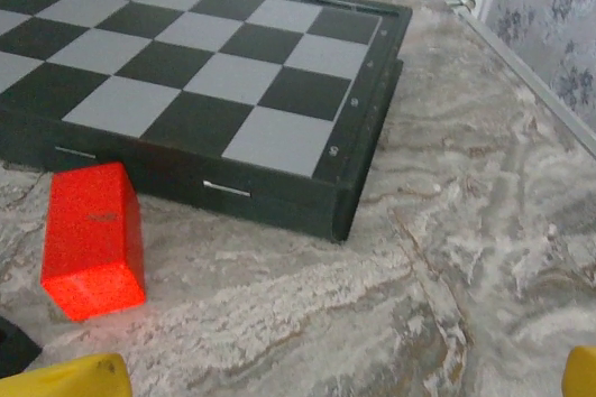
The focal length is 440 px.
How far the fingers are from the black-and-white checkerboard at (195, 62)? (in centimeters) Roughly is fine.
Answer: 20 centimeters
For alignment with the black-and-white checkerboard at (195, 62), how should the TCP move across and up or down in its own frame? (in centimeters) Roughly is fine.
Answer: left 8 centimeters / up 4 centimeters
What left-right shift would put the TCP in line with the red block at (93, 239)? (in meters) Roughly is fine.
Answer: left 0.10 meters
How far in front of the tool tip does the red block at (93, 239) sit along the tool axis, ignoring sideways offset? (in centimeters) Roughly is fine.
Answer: 8 centimeters
